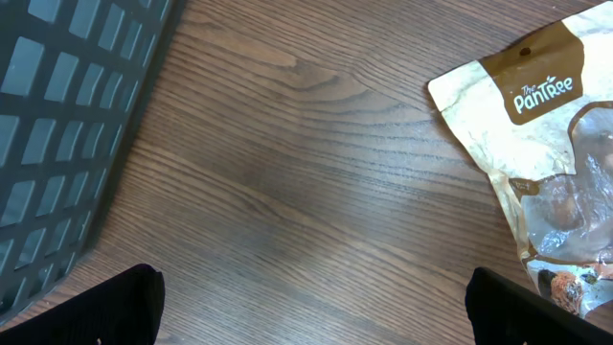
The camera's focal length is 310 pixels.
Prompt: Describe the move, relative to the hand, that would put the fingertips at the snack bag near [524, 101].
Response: Right 7.0 in, up 0.6 in, forward 7.3 in

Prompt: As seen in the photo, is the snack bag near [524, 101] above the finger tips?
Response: Yes

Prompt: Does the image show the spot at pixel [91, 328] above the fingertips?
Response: No

